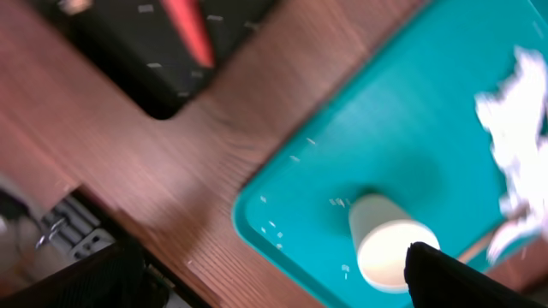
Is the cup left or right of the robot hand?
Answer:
Right
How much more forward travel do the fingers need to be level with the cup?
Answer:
12.9 centimetres
